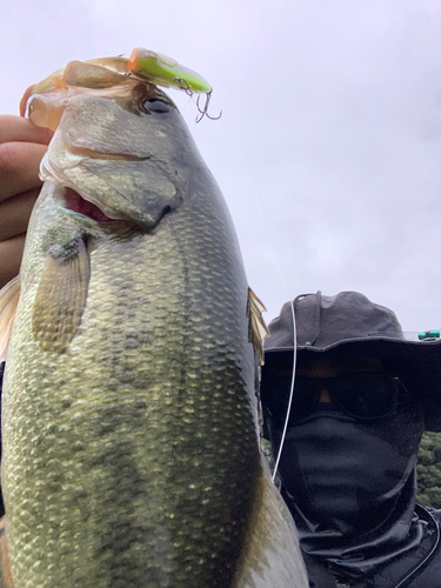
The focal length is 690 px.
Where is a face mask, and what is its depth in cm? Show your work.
Location: (348, 468)
Edge pixels: (291, 503), (422, 423)
Apparent size = sqrt((422 - 291)^2 + (503 - 423)^2) = 153 px
Real size: about 19.0 cm
Distance = focal length * real size / apparent size = 690 * 19.0 / 153 = 85.7 cm
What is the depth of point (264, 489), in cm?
51.0
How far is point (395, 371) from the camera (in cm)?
91.3
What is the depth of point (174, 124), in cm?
67.3
